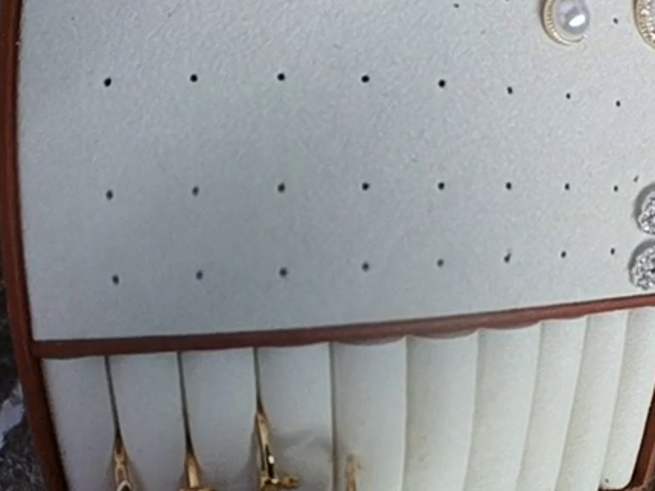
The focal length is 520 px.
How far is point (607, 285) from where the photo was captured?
105 mm

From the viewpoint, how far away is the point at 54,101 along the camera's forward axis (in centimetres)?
7.6

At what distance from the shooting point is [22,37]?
7.3 centimetres

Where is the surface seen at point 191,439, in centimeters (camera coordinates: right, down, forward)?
(-2.6, 3.6, 9.2)

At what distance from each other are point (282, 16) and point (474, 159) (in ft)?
0.140

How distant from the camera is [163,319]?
86mm

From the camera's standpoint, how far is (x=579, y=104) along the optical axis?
0.096 meters

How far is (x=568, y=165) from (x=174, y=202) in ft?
0.250

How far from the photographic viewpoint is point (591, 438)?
11.6cm

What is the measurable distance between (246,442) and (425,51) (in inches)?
3.13

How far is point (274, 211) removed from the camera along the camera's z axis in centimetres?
8.7

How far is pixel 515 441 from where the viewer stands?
109mm

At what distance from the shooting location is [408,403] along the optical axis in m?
0.100

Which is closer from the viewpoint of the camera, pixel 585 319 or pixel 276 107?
pixel 276 107

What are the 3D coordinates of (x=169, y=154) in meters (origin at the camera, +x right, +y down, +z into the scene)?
(-0.026, -0.015, 0.082)

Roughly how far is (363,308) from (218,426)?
0.035 m

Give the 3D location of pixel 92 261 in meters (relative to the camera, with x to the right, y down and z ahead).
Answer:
(-0.039, 0.003, 0.082)

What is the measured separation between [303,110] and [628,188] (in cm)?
7.3

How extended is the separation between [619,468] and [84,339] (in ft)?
0.453

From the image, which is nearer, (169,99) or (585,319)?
(169,99)

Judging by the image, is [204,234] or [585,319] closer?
[204,234]
